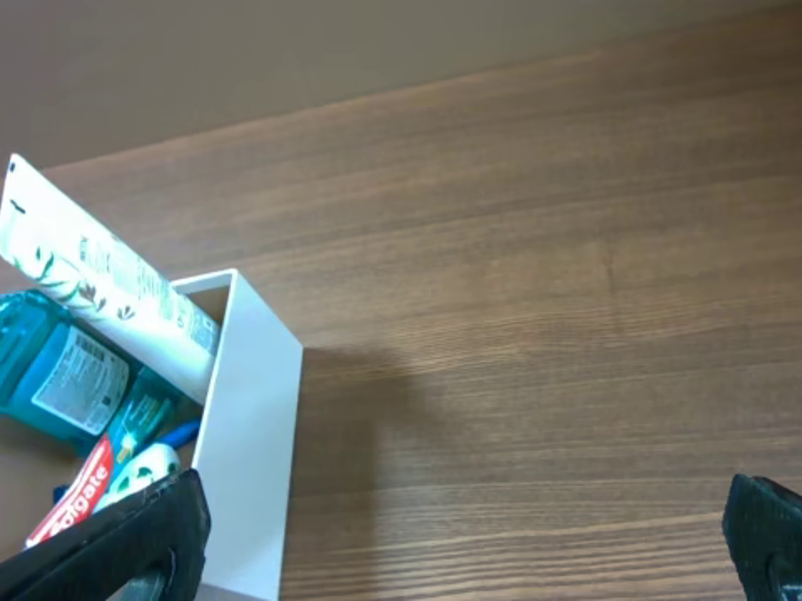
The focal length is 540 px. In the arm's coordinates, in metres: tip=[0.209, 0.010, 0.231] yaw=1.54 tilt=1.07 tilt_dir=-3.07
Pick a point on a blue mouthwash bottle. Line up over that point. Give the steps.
Blue mouthwash bottle: at (37, 373)
Spot straight below the gripper: below the image
Error right in the image ≈ -0.296 m
Error up in the image ≈ 0.124 m
Image right, in the arm's axes = (cos(yaw), sin(yaw)) = (cos(1.54), sin(1.54)) = (0.031, 1.000)
Image up, in the arm's axes = (-sin(yaw), cos(yaw)) = (-1.000, 0.031)
Move = error right × image right + error up × image up = -0.296 × (0.031, 1.000) + 0.124 × (-1.000, 0.031) = (-0.133, -0.292) m
New position = tip + move = (0.209, 0.010) + (-0.133, -0.292) = (0.076, -0.282) m
Length of the move = √((-0.133)² + (-0.292)²) = 0.321 m
Lined up already (within 0.02 m)? 0.321 ≥ 0.02, so no
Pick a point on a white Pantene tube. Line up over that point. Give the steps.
White Pantene tube: at (86, 267)
Spot straight below the gripper: below the image
Error right in the image ≈ -0.218 m
Error up in the image ≈ 0.143 m
Image right, in the arm's axes = (cos(yaw), sin(yaw)) = (cos(1.54), sin(1.54)) = (0.031, 1.000)
Image up, in the arm's axes = (-sin(yaw), cos(yaw)) = (-1.000, 0.031)
Move = error right × image right + error up × image up = -0.218 × (0.031, 1.000) + 0.143 × (-1.000, 0.031) = (-0.150, -0.214) m
New position = tip + move = (0.209, 0.010) + (-0.150, -0.214) = (0.059, -0.204) m
Length of the move = √((-0.150)² + (-0.214)²) = 0.261 m
Lined up already (within 0.02 m)? 0.261 ≥ 0.02, so no
